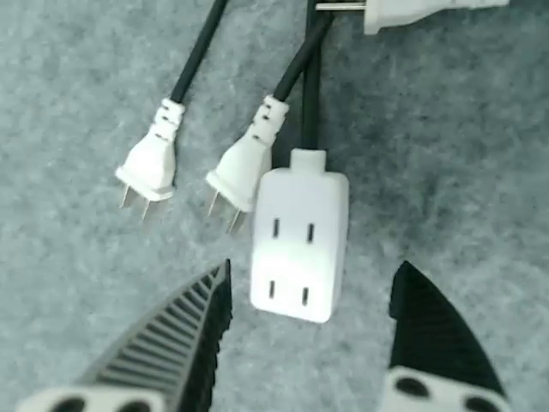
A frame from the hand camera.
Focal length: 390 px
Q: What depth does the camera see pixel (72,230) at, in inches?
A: I'd say 7.9 inches.
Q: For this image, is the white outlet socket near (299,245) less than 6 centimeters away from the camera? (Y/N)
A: N
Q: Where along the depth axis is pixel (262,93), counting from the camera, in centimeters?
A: It's 15.1 centimeters away.
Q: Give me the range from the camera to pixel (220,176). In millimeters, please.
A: I'd estimate 155 millimeters.
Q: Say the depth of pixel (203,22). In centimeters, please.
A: Its depth is about 15.3 centimeters.
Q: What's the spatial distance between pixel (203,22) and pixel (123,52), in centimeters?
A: It comes to 3.9 centimeters.
